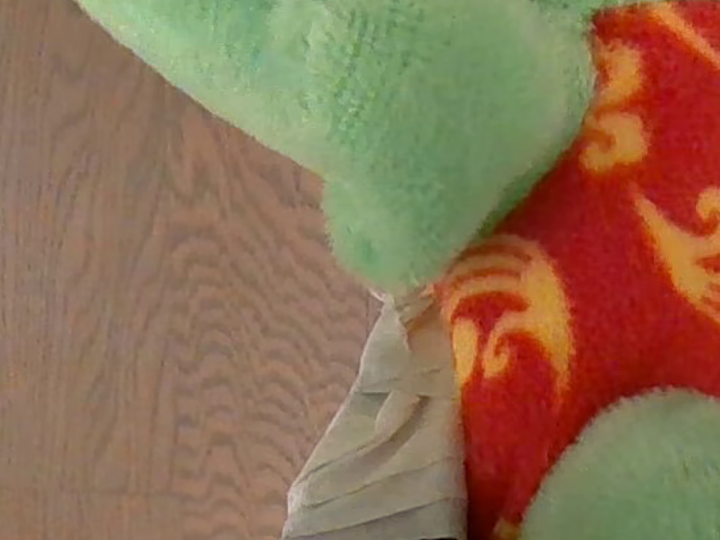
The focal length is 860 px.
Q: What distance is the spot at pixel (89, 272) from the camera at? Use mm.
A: Roughly 643 mm.
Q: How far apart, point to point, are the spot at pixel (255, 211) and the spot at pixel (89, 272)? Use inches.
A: About 5.1 in apart.
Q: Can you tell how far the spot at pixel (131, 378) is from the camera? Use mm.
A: 653 mm from the camera.
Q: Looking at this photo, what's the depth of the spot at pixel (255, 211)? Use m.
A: It's about 0.610 m away.
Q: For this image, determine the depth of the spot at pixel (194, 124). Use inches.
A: It's 23.8 in away.
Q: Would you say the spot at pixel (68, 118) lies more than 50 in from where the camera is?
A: nope
